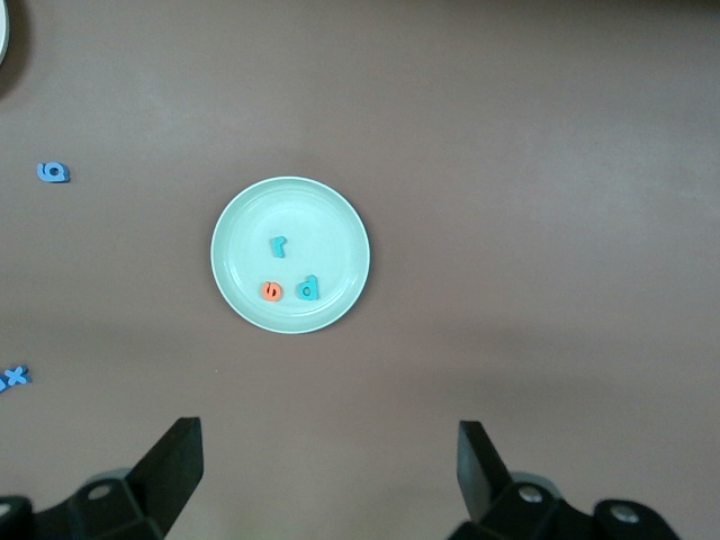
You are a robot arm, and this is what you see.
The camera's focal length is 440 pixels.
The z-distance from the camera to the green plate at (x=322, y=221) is 55.9 cm.
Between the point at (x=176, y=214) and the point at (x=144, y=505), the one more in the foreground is the point at (x=144, y=505).
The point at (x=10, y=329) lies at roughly 57.6 cm from the camera.
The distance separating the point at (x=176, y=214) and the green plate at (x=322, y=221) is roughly 18.9 cm.
